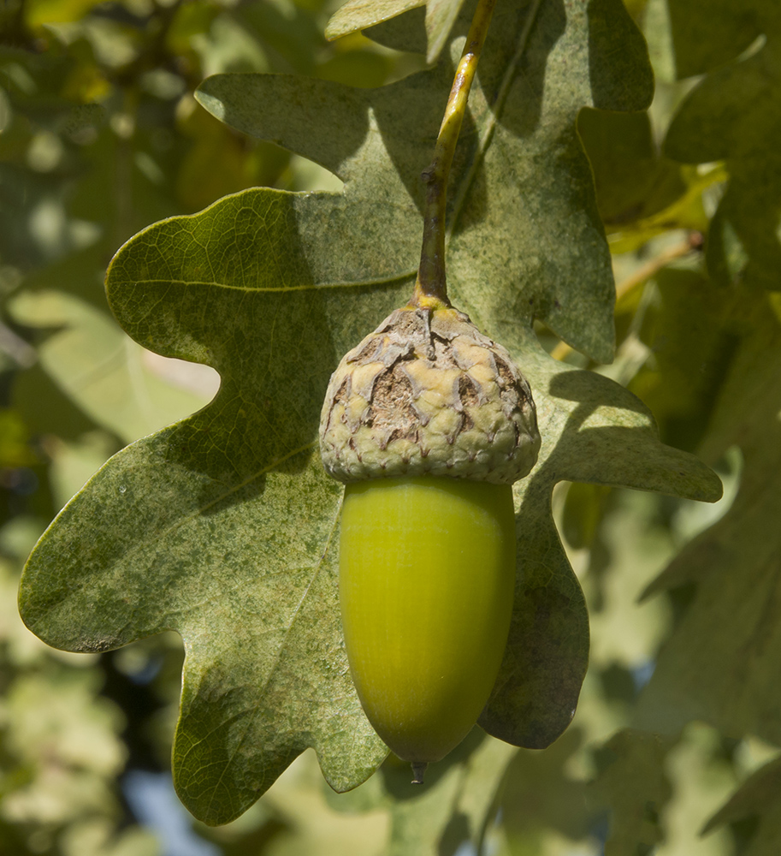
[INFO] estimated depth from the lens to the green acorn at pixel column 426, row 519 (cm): 11.6
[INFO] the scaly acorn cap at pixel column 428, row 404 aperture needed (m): 0.017
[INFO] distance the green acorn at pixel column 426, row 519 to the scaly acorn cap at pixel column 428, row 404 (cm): 1.0
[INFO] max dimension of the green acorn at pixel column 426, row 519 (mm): 38
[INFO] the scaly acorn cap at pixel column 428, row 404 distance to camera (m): 0.119
